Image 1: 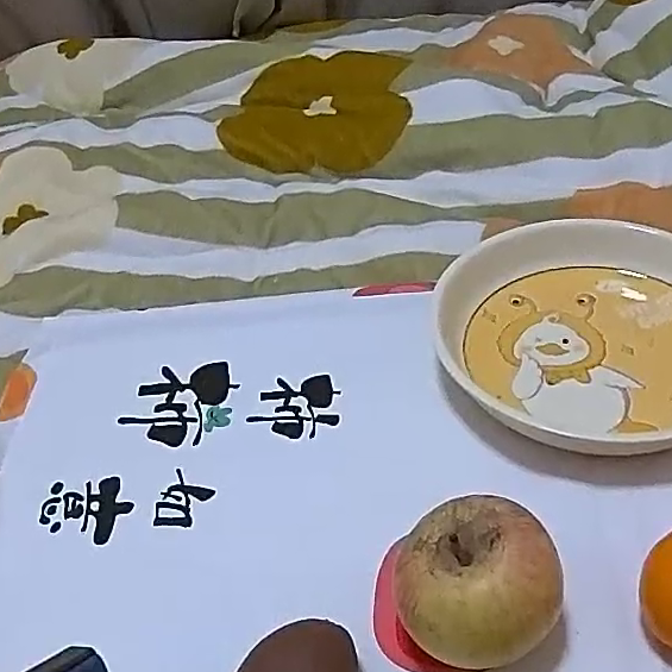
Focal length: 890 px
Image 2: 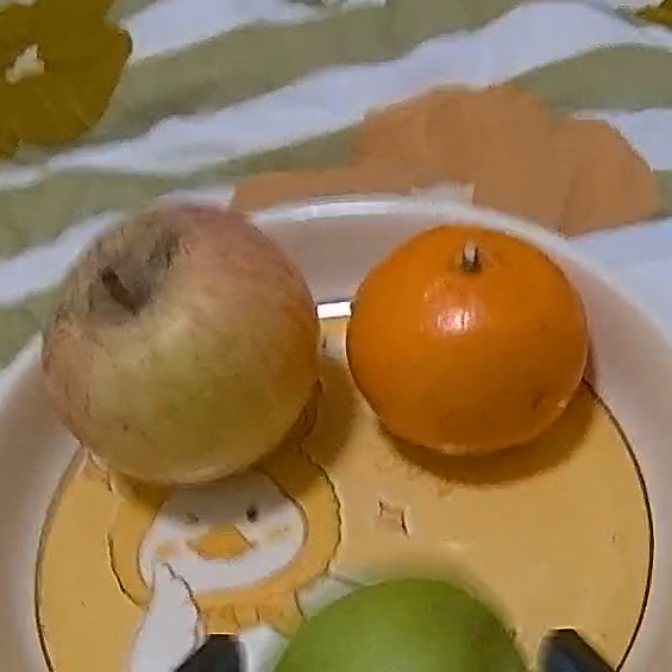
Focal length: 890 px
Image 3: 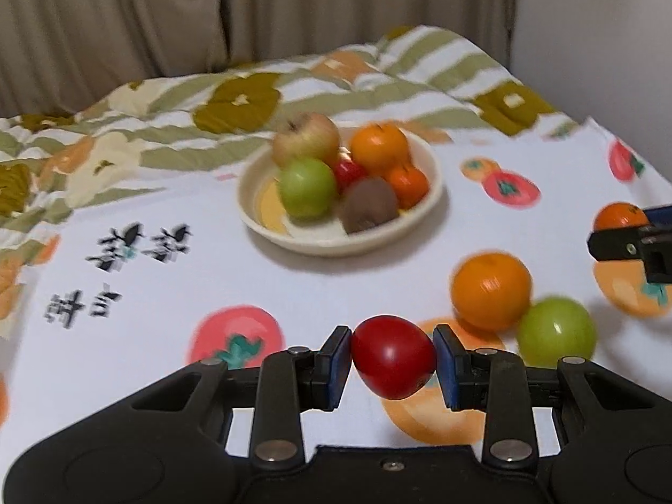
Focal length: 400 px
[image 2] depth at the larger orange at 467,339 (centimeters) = 20.7
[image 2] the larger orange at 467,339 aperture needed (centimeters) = 5.9
